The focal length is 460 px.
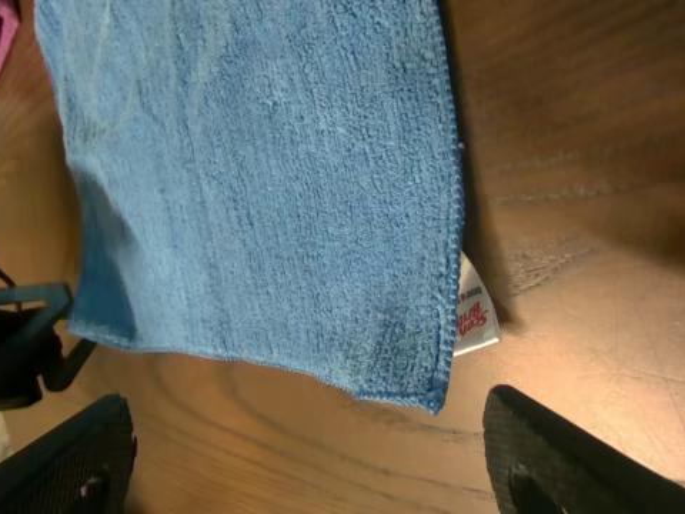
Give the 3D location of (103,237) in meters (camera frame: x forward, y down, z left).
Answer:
(0.321, -0.014, 0.174)

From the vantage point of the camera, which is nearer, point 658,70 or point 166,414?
point 658,70

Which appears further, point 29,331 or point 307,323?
point 29,331

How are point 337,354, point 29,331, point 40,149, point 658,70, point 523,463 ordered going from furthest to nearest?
point 40,149
point 29,331
point 337,354
point 658,70
point 523,463

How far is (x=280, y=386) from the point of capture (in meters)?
0.23

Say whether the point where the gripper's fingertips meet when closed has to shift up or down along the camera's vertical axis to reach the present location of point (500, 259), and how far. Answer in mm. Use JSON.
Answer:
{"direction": "up", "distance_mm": 34}

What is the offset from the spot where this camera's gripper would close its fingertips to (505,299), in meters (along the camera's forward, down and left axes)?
(0.051, -0.022, -0.058)

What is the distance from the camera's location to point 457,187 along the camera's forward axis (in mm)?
143

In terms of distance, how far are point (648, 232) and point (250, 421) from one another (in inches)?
8.08

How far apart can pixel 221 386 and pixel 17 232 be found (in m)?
0.38

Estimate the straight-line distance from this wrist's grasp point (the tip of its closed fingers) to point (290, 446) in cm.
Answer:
15.1

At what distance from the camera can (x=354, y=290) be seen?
17.7cm

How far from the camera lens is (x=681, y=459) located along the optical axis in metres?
0.12

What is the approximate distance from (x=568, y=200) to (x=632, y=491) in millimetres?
85

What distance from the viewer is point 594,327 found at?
0.13 m

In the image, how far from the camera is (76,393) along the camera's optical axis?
1.496ft

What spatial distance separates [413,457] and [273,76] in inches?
6.31

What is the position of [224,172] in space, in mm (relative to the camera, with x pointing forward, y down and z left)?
(216, -40, 56)

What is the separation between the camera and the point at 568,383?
13.8 cm

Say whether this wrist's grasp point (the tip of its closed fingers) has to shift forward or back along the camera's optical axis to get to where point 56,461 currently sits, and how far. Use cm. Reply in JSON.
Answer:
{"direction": "back", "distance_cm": 3.0}

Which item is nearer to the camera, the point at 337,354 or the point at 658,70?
the point at 658,70

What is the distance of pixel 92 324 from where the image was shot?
31.4 cm

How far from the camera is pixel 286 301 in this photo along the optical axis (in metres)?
0.21

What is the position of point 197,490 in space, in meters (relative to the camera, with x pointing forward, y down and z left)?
(0.314, 0.163, 0.101)

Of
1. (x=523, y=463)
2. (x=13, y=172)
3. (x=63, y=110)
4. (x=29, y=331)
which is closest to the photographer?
(x=523, y=463)

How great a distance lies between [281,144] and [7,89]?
393mm

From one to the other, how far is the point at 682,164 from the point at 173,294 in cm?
24.2
